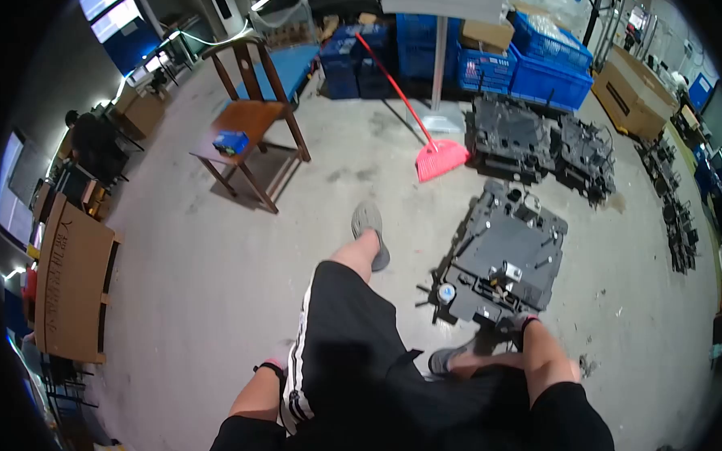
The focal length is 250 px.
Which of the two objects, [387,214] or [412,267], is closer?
[412,267]

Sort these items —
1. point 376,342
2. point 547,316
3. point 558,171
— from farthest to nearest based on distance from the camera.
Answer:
point 558,171 → point 547,316 → point 376,342

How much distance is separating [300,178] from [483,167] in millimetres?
907

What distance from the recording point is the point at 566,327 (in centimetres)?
73.7

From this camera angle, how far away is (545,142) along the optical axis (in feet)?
3.04

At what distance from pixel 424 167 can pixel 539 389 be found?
1.01m

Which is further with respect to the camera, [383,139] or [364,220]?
[383,139]

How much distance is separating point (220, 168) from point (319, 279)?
1284 mm

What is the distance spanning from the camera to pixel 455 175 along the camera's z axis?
1.12m

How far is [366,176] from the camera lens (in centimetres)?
118.4

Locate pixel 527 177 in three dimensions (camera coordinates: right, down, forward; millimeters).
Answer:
(844, -260, 1047)

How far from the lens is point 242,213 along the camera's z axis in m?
1.20

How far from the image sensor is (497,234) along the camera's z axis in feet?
2.65

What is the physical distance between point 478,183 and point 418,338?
0.76m

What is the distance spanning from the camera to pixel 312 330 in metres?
0.49

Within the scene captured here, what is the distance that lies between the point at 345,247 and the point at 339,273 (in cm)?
19.4

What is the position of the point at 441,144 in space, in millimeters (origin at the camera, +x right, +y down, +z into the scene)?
(395, -408, 1145)

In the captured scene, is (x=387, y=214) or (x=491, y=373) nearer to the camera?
(x=491, y=373)

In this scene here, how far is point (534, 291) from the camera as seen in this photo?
700 millimetres

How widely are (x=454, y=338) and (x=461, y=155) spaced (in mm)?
861

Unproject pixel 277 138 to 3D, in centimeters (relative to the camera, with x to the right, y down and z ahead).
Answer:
(-42.2, -43.7, 114.7)

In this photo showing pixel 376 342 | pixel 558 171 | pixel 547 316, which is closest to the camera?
pixel 376 342

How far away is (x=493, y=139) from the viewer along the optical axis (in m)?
0.97
